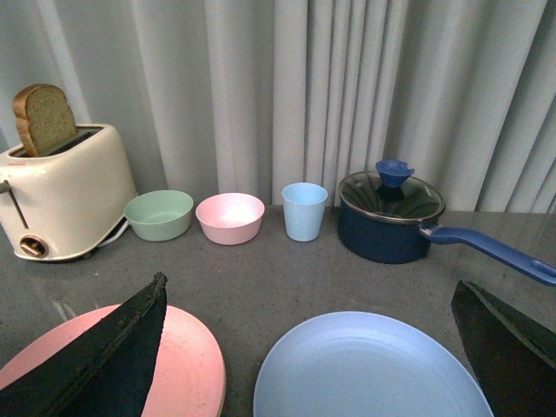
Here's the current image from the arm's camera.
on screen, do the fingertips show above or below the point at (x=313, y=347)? above
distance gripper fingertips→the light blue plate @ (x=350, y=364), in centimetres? 32.5
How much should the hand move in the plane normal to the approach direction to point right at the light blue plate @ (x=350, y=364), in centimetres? 7.1 to the right; 26.7 down
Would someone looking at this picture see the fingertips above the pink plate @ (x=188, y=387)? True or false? true
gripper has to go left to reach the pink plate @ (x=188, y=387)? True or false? true
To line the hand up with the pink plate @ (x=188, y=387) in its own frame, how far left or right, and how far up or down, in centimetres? 10.0 to the left; 25.8 down
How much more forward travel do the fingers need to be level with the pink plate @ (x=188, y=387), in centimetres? 13.7
